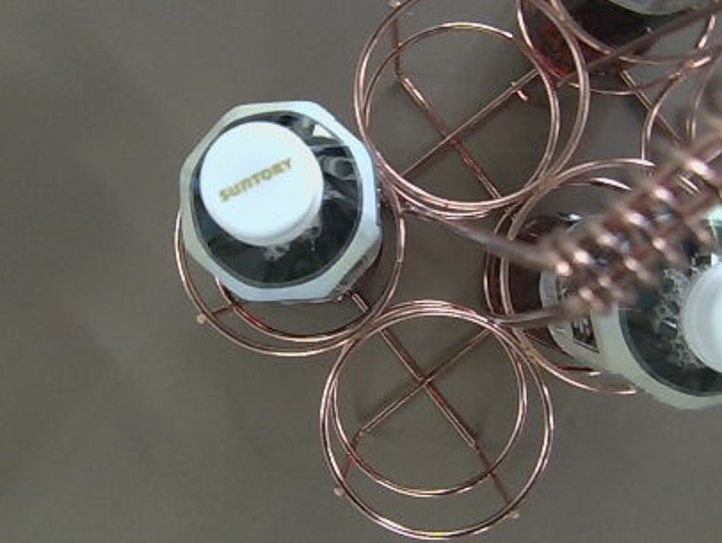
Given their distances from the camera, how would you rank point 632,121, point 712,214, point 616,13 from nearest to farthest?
point 712,214
point 616,13
point 632,121

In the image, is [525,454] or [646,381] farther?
[525,454]

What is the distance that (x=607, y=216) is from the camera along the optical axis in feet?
0.792

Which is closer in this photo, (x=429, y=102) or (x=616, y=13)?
(x=616, y=13)

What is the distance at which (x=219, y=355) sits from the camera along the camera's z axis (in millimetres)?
418

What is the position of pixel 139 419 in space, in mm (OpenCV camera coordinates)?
(-112, 74, 419)

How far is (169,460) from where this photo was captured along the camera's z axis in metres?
0.418

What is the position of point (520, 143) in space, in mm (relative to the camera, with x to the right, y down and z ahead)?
(79, -64, 411)

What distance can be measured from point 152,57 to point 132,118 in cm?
3.2

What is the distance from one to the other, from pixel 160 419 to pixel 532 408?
187 mm

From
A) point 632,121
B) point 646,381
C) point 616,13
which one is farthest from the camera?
point 632,121

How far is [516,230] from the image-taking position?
1.305 ft

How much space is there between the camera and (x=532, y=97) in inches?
16.16

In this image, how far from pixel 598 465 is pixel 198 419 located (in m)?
0.201

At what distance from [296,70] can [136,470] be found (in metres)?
0.217

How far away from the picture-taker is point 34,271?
1.375 feet

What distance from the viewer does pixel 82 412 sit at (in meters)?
0.419

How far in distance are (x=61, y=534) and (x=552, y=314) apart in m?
0.282

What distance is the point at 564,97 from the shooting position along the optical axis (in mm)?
410

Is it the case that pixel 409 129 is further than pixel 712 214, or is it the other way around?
pixel 409 129

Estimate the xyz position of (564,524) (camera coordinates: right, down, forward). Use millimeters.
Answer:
(101, 125, 413)

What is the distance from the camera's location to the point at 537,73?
0.408 metres

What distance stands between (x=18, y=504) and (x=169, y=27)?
253 millimetres
